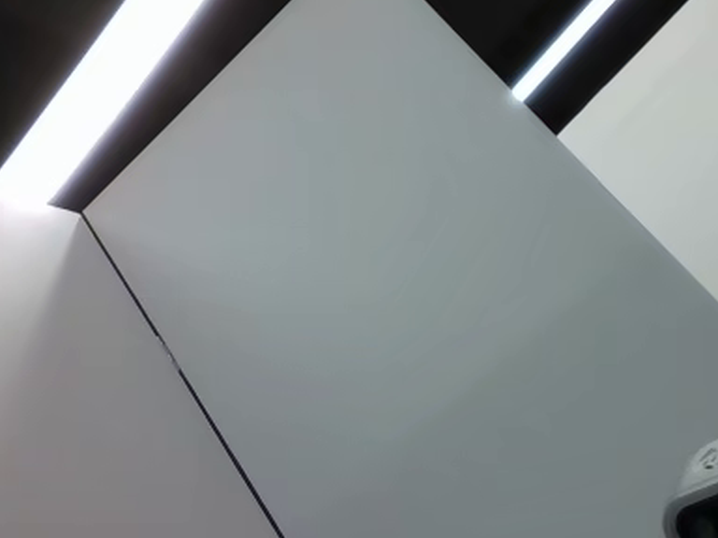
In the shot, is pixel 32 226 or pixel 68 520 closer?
pixel 68 520

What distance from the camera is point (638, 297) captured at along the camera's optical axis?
89.8 centimetres

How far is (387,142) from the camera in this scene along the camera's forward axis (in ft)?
3.419

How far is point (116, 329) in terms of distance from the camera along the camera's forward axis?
41.70 inches

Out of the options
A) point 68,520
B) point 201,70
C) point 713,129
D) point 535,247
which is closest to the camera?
point 68,520

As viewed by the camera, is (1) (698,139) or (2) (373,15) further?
(1) (698,139)

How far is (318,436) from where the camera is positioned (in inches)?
39.28

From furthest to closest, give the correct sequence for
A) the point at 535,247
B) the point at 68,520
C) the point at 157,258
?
the point at 157,258 → the point at 535,247 → the point at 68,520

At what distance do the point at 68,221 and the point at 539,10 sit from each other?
265.8 centimetres

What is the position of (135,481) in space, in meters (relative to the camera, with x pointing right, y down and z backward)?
(-0.176, 0.168, -0.897)

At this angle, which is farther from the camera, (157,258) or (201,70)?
(201,70)

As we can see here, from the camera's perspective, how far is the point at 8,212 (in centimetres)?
108.1

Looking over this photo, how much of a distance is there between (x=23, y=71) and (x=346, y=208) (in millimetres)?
1905

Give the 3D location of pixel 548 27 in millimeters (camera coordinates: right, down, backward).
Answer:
(598, -764, -3627)

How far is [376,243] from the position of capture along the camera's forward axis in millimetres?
1021

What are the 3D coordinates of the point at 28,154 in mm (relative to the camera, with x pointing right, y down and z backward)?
(-632, -220, -2204)

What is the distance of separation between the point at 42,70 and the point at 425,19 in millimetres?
1903

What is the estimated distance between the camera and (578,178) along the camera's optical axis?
948 millimetres

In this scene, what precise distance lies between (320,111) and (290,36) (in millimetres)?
93

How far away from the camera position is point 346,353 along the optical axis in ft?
3.303

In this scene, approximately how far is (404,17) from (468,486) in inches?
17.24

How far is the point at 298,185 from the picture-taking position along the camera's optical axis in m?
1.079

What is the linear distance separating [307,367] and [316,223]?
0.136 m
